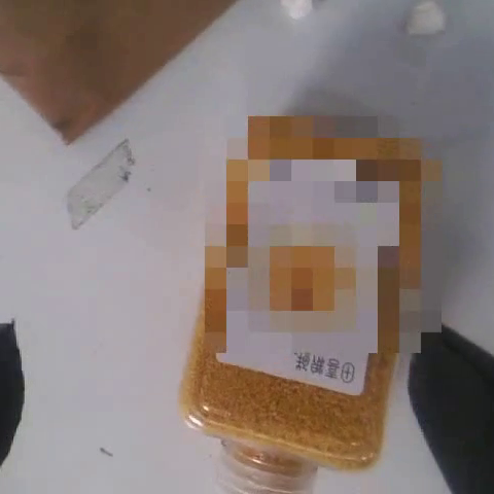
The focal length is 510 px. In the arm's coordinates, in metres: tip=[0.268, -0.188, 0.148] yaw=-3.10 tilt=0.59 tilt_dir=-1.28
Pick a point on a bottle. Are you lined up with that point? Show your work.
Bottle: pixel (305, 310)
Where the gripper would land: (246, 349)
Error right in the image ≈ 0.023 m
Error up in the image ≈ 0.015 m
Image right, in the arm's axes = (cos(yaw), sin(yaw)) = (cos(-3.10), sin(-3.10)) = (-0.999, -0.042)
Image up, in the arm's axes = (-sin(yaw), cos(yaw)) = (0.042, -0.999)
Move = error right × image right + error up × image up = 0.023 × (-0.999, -0.042) + 0.015 × (0.042, -0.999) = (-0.022, -0.016) m
Goal = tip + move = (0.268, -0.188) + (-0.022, -0.016) = (0.246, -0.204) m
Distance to move = √((-0.022)² + (-0.016)²) = 0.027 m
Lined up (within 0.02 m)? 0.027 ≥ 0.02, so no
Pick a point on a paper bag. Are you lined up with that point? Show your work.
Paper bag: pixel (79, 53)
Where the gripper would land: (246, 349)
Error right in the image ≈ -0.077 m
Error up in the image ≈ 0.134 m
Image right, in the arm's axes = (cos(yaw), sin(yaw)) = (cos(-3.10), sin(-3.10)) = (-0.999, -0.042)
Image up, in the arm's axes = (-sin(yaw), cos(yaw)) = (0.042, -0.999)
Move = error right × image right + error up × image up = -0.077 × (-0.999, -0.042) + 0.134 × (0.042, -0.999) = (0.083, -0.131) m
Goal = tip + move = (0.268, -0.188) + (0.083, -0.131) = (0.351, -0.319) m
Distance to move = √(0.083² + (-0.131)²) = 0.155 m
Lined up (within 0.02 m)? 0.155 ≥ 0.02, so no
